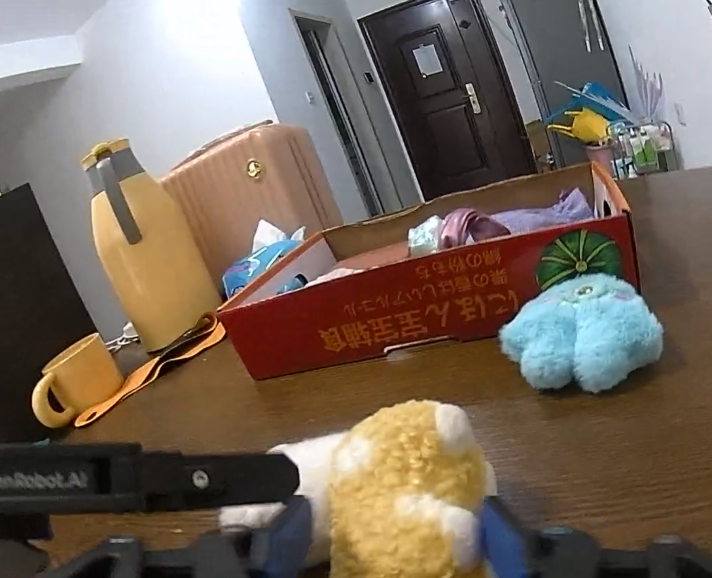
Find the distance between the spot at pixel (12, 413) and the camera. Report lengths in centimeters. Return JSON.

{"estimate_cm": 54.2}

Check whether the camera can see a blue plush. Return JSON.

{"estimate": true}

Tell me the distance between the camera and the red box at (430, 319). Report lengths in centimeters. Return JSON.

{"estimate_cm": 35.9}

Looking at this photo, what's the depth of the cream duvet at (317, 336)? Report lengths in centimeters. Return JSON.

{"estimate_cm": null}

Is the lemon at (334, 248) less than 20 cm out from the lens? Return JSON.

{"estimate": null}

